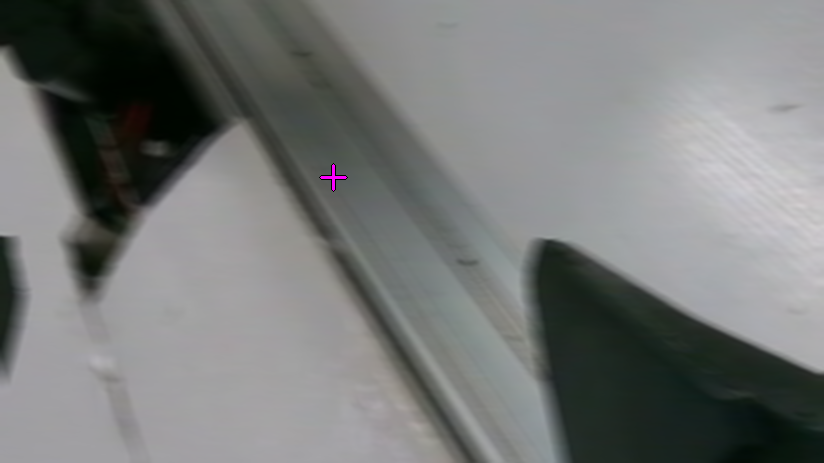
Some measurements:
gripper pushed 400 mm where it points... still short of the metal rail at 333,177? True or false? False
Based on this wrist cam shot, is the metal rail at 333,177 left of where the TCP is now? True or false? False
